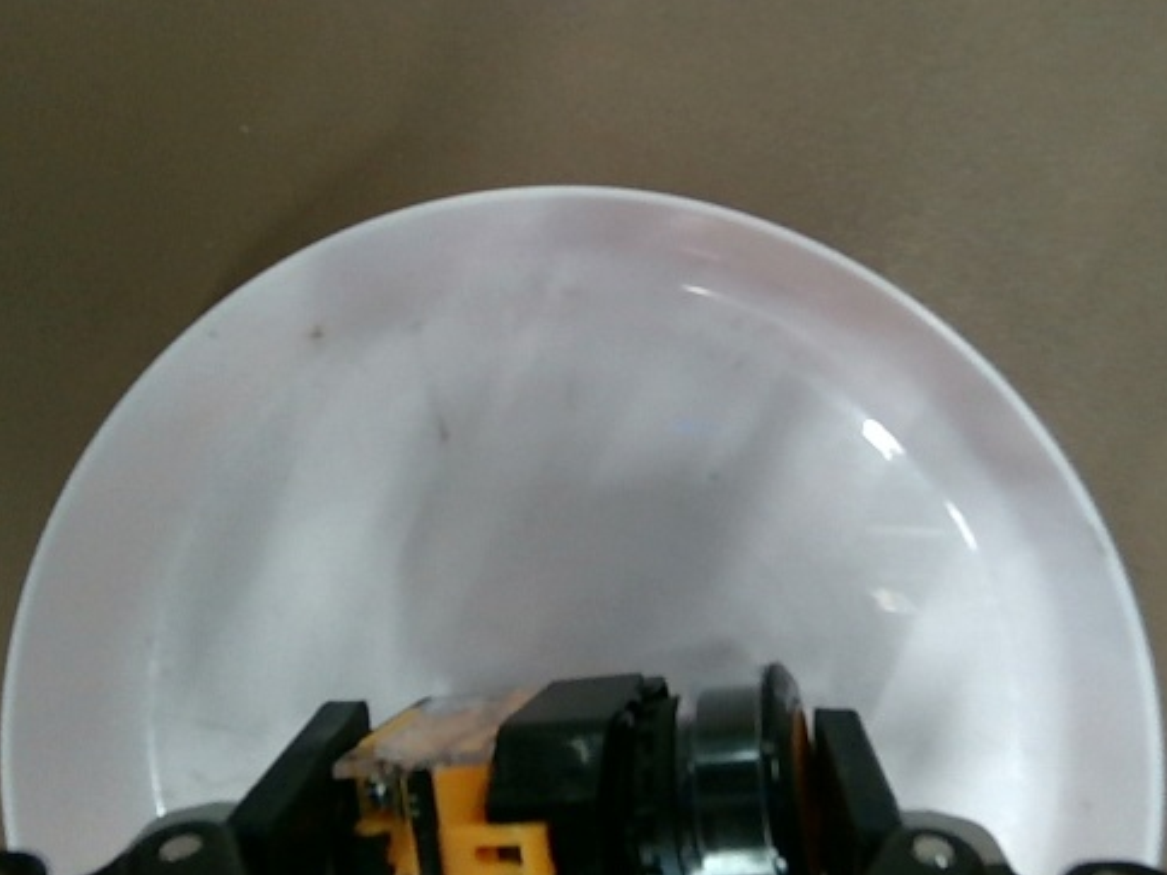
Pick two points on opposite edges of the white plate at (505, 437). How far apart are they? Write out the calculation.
True size ≈ 17.1 cm
Opposite edges: (47, 532), (1108, 537)
Size in the image = sqrt((1108 - 47)^2 + (537 - 532)^2) = 1061 px
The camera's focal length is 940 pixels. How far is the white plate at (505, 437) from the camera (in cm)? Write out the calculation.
Depth = focal length * true size / size in the image = 940 * 17.1 / 1061 = 15.1 cm
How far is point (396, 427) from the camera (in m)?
0.166
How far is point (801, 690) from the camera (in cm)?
16.2
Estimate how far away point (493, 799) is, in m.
0.134
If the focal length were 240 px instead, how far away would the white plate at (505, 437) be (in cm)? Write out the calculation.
Depth = focal length * true size / size in the image = 240 * 17.1 / 1061 = 3.9 cm
